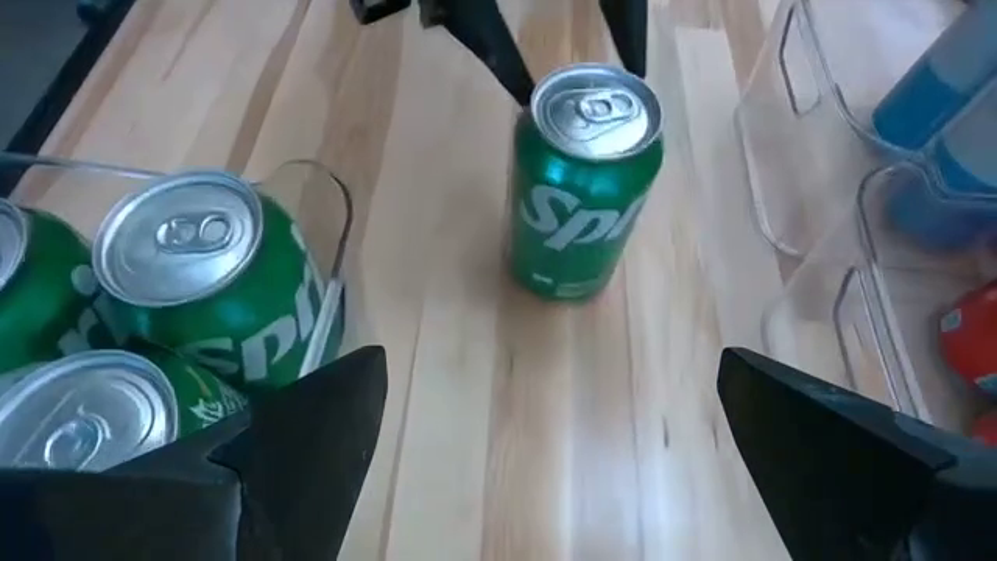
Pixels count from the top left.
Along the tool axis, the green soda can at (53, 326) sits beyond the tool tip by 6.1 centimetres.
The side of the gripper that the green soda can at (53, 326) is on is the left.
